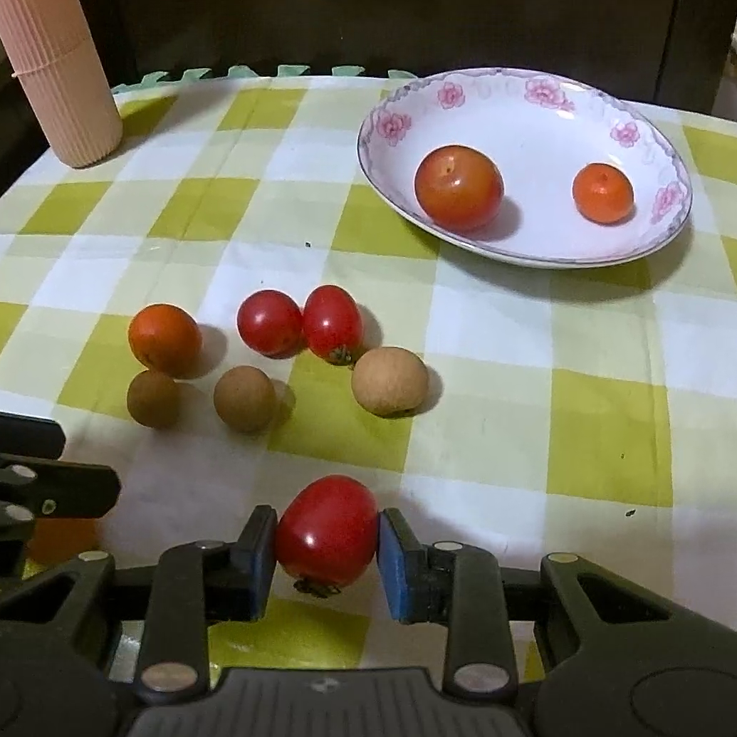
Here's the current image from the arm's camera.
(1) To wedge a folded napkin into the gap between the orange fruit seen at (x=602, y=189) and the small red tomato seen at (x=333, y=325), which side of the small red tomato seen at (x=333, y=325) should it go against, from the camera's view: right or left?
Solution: Right.
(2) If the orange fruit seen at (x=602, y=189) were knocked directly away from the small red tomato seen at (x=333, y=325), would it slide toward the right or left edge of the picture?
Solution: Right.
